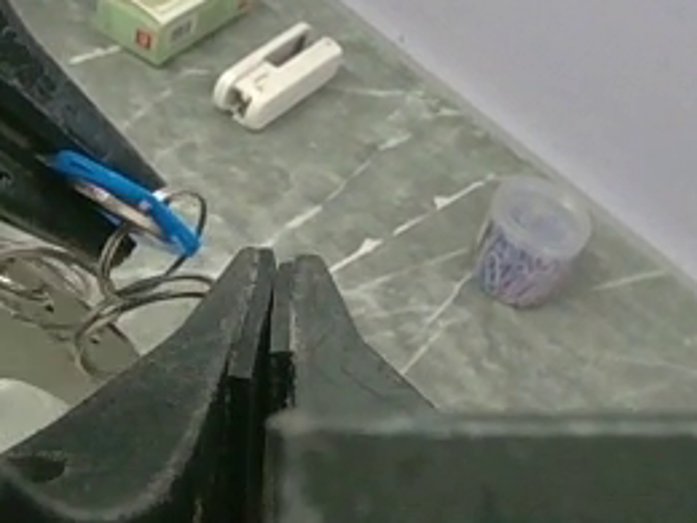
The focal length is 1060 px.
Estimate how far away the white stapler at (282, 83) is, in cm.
72.8
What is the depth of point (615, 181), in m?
0.74
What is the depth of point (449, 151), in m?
0.73
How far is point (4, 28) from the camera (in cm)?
12.4
